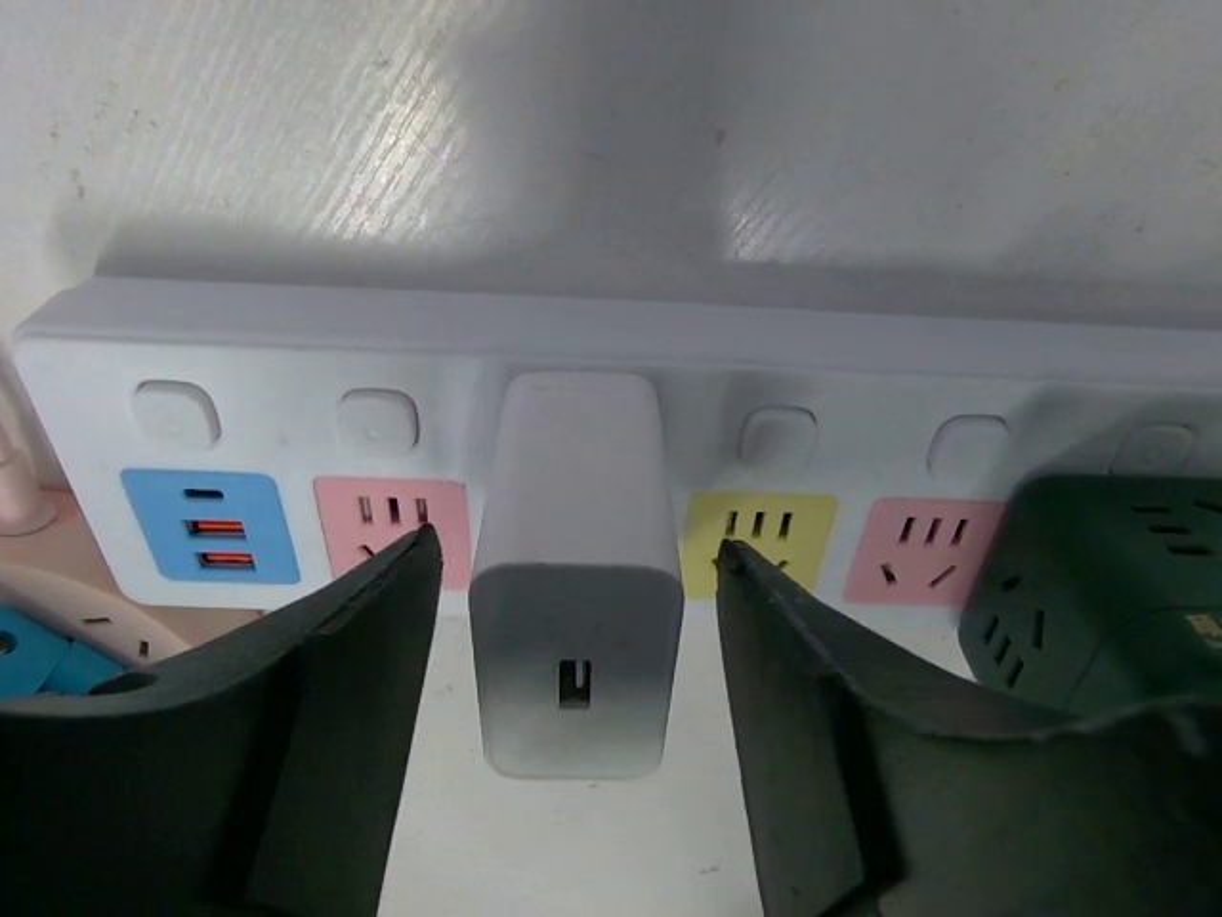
### Would you say the white plug at (575,583) is wider than 4.9 centimeters?
Nope

### which one closer to camera, the white plug at (575,583) or the white power strip at (337,392)?
The white plug

### How far from the white power strip at (337,392) is the dark green cube adapter at (1093,612)?
15.1 centimeters

### I'm curious how long the white plug at (575,583) is.
7.4 centimeters

